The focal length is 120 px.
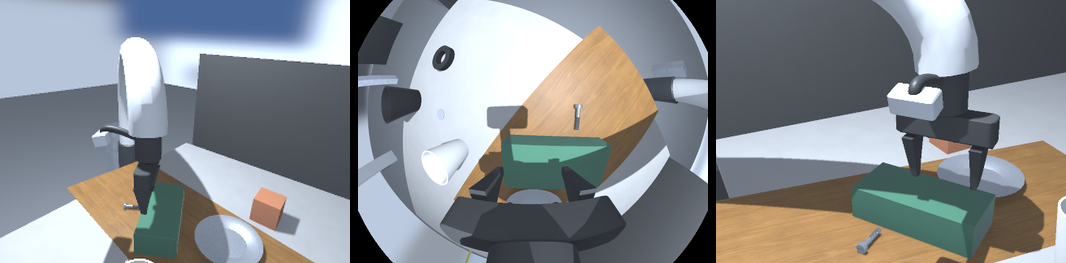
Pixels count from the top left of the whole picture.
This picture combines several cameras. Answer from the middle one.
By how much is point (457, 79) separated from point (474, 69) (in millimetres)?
49

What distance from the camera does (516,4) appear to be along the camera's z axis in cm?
60.7

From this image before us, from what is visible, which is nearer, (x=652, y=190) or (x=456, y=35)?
(x=456, y=35)

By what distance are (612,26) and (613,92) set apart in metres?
1.132

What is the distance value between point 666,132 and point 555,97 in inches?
71.33

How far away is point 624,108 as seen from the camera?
8.26 inches

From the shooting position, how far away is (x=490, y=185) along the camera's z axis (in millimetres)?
94

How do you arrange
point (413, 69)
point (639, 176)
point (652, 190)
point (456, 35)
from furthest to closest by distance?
point (413, 69), point (652, 190), point (639, 176), point (456, 35)

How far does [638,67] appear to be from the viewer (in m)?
0.705

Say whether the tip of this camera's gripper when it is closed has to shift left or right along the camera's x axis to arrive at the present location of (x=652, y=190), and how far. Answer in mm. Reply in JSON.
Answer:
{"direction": "right", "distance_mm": 519}

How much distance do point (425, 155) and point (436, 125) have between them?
0.355 ft

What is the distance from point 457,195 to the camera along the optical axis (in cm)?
29.4

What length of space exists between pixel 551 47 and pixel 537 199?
1.137 feet

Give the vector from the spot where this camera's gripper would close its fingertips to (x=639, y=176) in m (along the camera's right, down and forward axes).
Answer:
(0.346, 0.097, 0.114)

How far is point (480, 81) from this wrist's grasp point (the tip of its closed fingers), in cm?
19.2

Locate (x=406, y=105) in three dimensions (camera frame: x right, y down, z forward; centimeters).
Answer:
(-30.3, -6.1, 16.5)

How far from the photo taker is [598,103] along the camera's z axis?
0.211 meters

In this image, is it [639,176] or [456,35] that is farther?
[639,176]

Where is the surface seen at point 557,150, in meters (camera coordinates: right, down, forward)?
(0.039, 0.029, 0.182)

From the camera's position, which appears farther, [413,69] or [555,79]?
[413,69]

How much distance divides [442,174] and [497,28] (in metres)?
0.322

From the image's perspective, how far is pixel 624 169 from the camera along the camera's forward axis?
25.0cm

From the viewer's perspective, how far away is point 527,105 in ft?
0.716

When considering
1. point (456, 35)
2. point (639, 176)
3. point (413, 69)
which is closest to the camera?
point (456, 35)

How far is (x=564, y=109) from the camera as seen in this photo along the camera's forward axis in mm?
217

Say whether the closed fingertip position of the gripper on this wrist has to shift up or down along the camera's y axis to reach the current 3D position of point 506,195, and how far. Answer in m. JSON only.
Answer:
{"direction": "down", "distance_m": 0.120}

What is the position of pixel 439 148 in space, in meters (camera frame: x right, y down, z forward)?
(-0.167, 0.030, 0.167)
